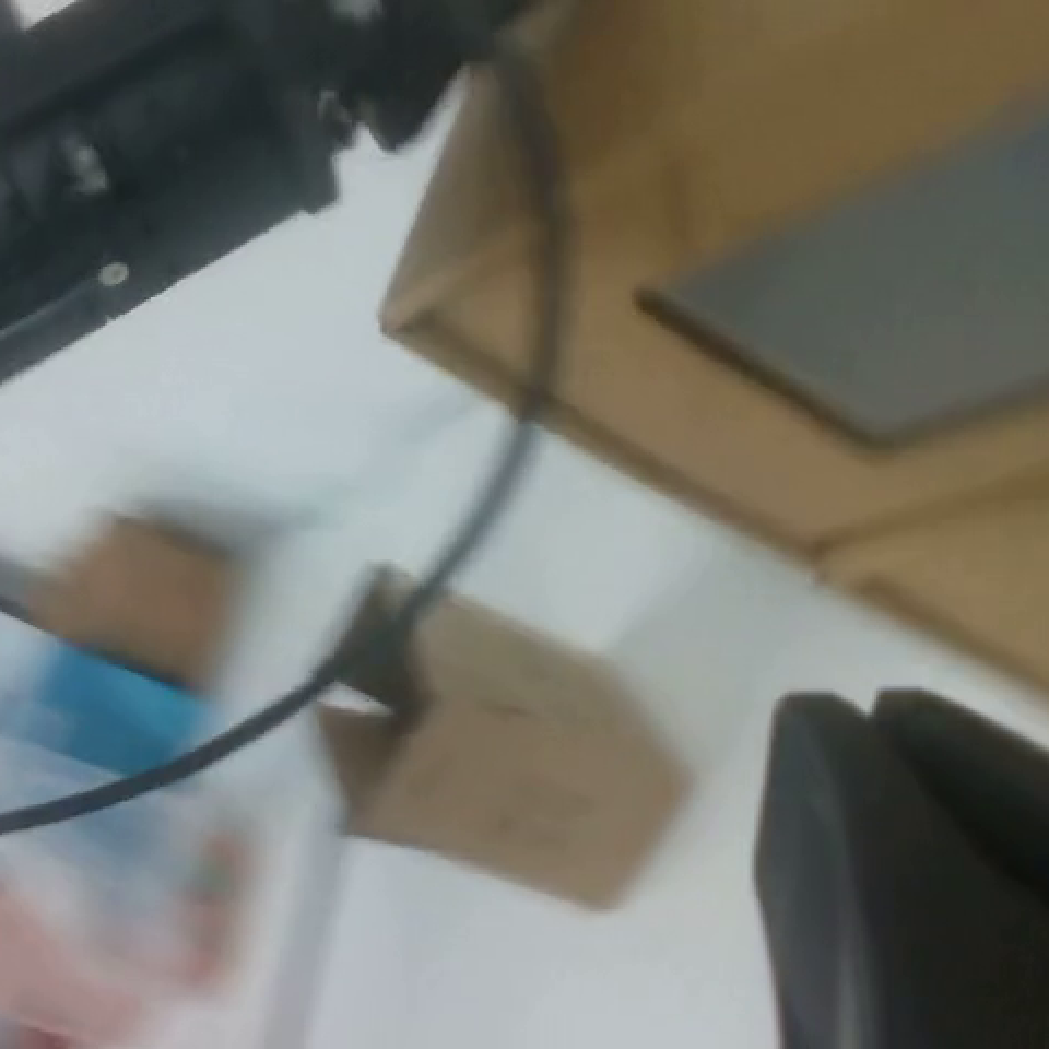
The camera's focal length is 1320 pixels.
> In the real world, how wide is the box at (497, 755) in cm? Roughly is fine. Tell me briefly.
16 centimetres or so.
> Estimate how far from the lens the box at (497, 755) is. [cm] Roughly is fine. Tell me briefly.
Close to 58 centimetres.
